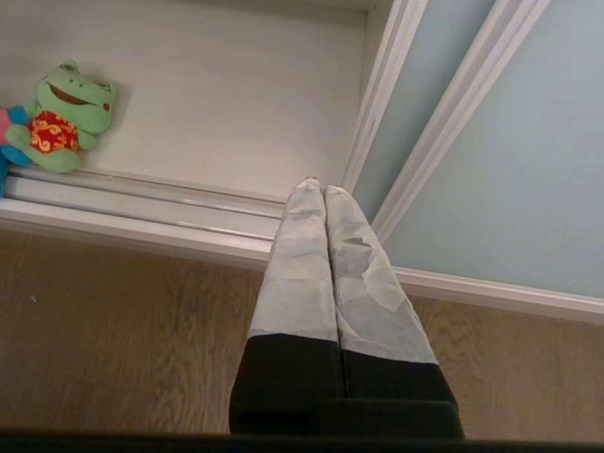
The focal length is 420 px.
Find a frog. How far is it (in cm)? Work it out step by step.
Pixel: (68, 108)
Edges: (34, 161), (90, 78)
Span in pixels = √((90 - 34)² + (161 - 78)²) = 100 px
Real span ≈ 17.2 cm
Distance from the camera = focal length × real span / span in pixels = 420 × 17.2 / 100 = 72.2 cm
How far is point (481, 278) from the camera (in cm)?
68.7
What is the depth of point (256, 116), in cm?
81.9
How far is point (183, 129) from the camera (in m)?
0.796
